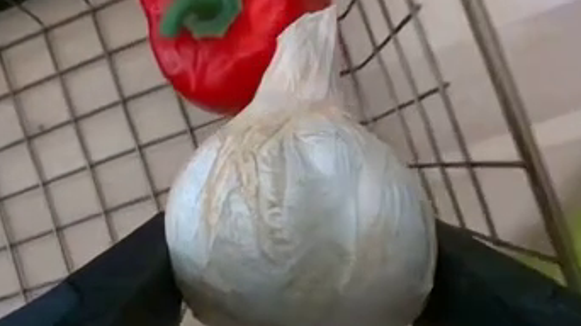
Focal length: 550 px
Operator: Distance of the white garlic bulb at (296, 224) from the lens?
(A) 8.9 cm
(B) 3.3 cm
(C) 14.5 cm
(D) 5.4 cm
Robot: A
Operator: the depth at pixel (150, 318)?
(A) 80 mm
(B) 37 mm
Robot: A
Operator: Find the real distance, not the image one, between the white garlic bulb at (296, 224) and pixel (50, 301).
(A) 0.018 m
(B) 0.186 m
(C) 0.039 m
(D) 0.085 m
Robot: C
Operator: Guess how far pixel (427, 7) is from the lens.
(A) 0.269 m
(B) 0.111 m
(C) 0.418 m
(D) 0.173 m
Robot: A
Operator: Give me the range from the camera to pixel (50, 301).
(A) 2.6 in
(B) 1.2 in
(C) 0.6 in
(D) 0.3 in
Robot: A
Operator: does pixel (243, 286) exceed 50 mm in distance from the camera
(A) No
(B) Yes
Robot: B
